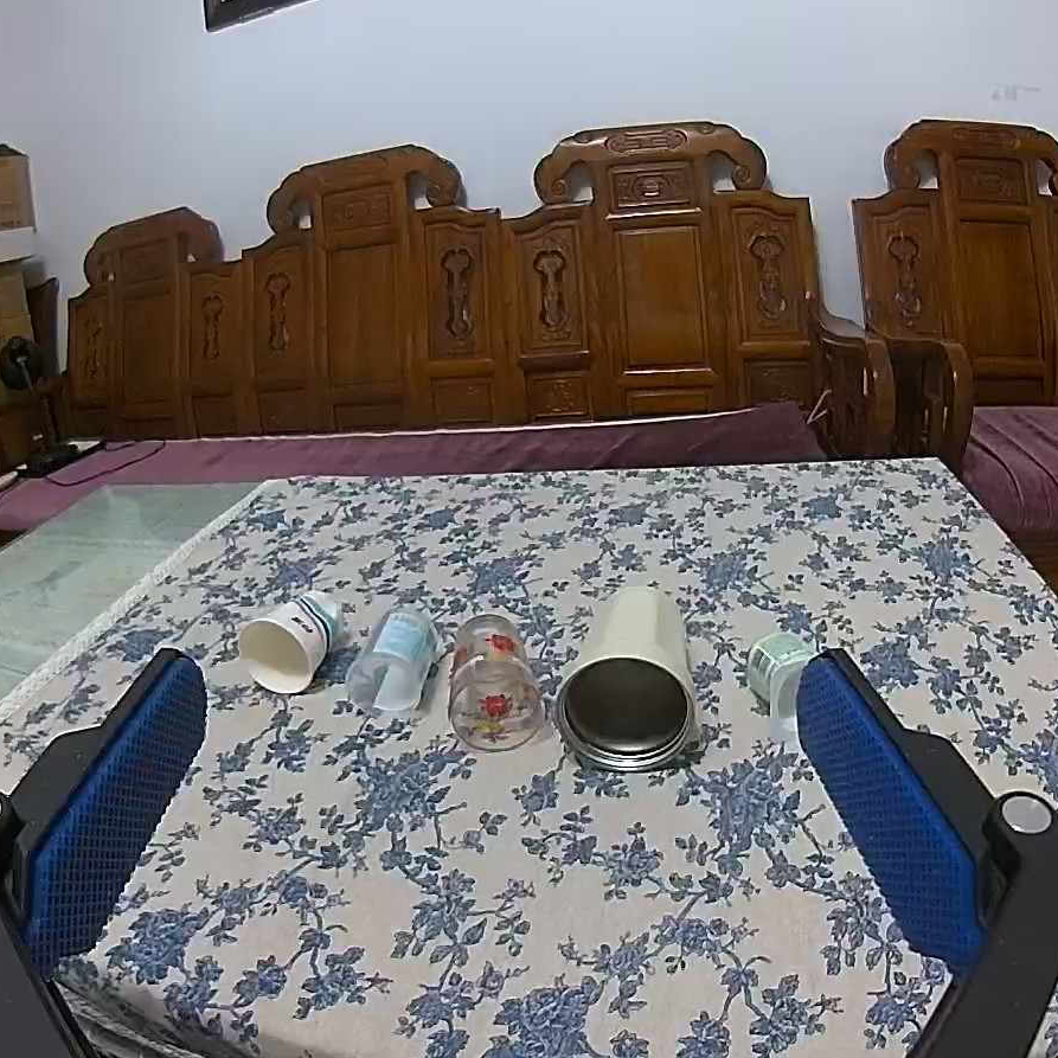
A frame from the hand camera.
<question>If the small green cup seen at (777, 665) must leave the photo by the nearest side, which way does it travel, left or right?</question>
<answer>Right.</answer>
<question>Which direction, left or right, is a sideways-moving arm going if it passes over the white paper cup seen at (293, 640) before the cream steel-lined tumbler?</question>
<answer>Right.</answer>
<question>Suppose I rotate this shot 90° clockwise to make it portrait. Will the cream steel-lined tumbler sit higher or lower in the frame than the white paper cup seen at (293, 640)?</question>
<answer>Lower.</answer>
<question>A vertical line starts at the photo's centre and slides sideways. To cross the small green cup seen at (777, 665) before reaching a side edge, which way should it slide, left or right?</question>
<answer>Right.</answer>
